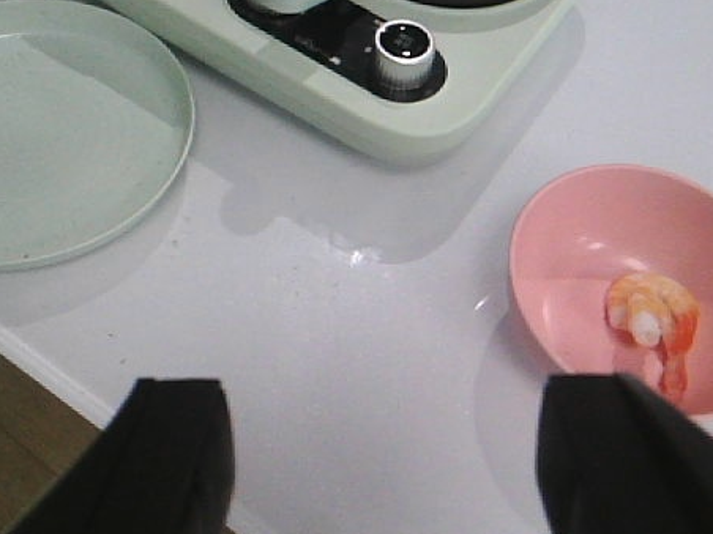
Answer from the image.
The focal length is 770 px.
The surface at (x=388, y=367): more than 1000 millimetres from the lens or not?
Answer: Nope
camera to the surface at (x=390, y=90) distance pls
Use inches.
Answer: 15.7 inches
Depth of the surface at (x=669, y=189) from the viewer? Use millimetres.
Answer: 393 millimetres
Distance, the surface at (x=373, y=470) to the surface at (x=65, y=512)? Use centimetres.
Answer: 28.9 centimetres
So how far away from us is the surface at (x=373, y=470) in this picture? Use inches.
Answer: 14.5 inches
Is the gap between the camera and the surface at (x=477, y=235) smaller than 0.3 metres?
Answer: Nope
